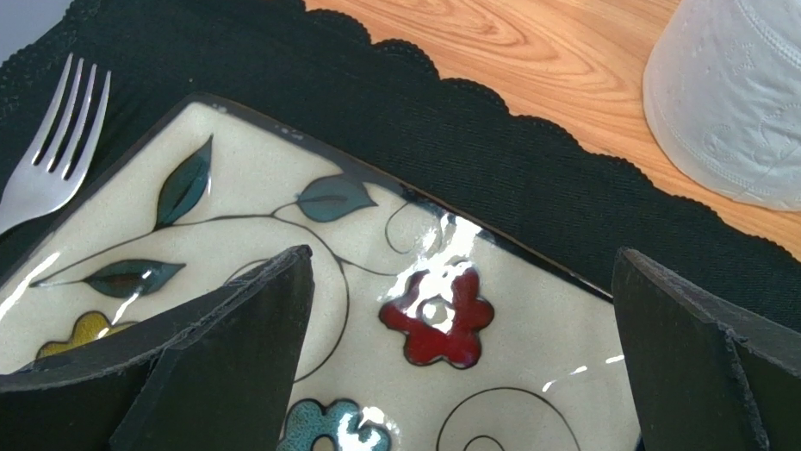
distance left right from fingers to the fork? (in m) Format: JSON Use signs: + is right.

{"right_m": -0.163}

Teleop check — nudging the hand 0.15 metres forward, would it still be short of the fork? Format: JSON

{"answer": false}

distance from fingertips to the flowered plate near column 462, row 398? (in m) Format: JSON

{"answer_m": 0.064}

